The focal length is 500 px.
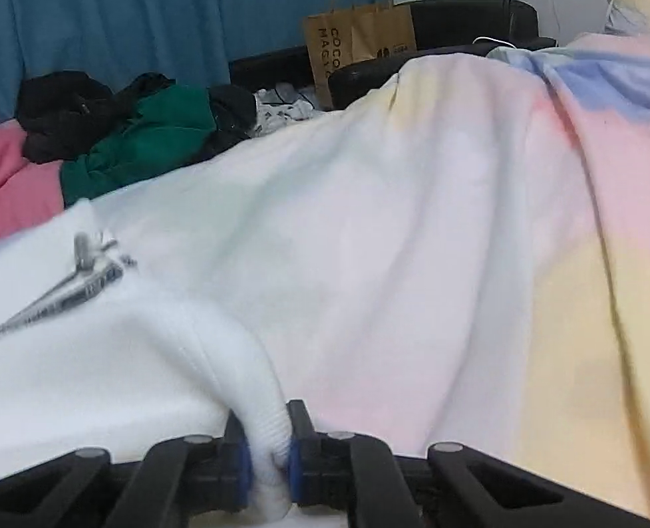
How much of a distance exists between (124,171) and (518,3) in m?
1.056

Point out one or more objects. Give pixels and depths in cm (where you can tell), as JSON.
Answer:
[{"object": "zipper", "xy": [84, 280]}, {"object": "white garment", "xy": [2, 353]}, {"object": "pastel bedspread", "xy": [622, 260], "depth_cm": 20.1}]

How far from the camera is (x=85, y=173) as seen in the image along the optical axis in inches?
33.77

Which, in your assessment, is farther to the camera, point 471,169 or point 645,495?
point 471,169

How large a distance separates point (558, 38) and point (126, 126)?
3.580 ft

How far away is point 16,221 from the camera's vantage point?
2.722 feet

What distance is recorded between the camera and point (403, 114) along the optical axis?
37.7cm

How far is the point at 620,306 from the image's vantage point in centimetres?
17.7

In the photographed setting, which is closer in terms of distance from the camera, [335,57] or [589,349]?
[589,349]

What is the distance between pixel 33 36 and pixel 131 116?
0.496 meters

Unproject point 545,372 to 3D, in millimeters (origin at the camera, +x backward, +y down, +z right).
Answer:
(-162, 37, 79)

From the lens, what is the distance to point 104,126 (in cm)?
93.7

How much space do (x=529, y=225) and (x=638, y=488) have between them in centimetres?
14.4

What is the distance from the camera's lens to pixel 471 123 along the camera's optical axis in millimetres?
347

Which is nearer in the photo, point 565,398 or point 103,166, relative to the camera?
point 565,398

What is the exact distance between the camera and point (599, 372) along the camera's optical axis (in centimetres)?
15.7

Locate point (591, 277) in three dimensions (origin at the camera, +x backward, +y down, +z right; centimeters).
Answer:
(-19.8, 0.4, 11.9)

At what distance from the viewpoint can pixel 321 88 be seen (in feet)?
4.202
